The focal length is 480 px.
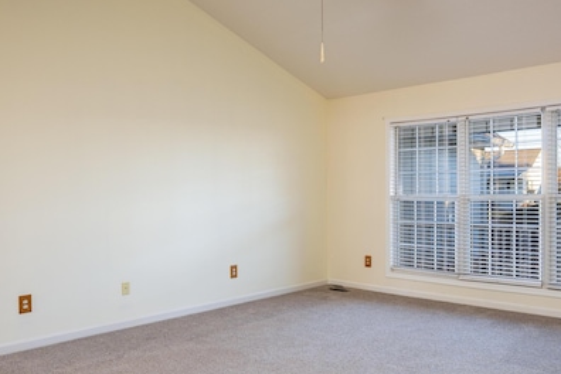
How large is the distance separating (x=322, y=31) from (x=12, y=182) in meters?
2.74

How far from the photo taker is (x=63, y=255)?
3757 millimetres

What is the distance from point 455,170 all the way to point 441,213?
0.46 metres

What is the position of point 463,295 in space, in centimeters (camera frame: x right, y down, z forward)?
(180, 107, 451)

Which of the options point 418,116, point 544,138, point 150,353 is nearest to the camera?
point 150,353

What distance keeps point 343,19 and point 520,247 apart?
2.61 m

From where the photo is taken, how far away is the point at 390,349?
10.7 ft

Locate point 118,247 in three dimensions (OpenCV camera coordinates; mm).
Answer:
(-1285, 492, 4050)

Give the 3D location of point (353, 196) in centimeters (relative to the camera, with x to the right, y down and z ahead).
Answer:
(85, 11, 549)

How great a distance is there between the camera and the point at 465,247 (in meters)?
4.59

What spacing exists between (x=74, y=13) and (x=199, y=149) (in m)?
1.41

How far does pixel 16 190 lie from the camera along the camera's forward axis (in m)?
3.56

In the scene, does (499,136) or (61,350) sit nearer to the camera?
(61,350)

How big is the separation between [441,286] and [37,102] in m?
3.83

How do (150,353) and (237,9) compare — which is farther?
(237,9)

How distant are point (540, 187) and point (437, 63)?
4.87ft

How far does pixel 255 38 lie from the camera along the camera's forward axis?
16.0 feet

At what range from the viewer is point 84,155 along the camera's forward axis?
389cm

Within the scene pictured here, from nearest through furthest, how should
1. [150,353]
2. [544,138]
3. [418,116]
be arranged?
[150,353], [544,138], [418,116]

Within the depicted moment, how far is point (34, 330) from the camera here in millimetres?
3615

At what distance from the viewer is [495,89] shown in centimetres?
433

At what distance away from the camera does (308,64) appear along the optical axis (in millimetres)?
5066
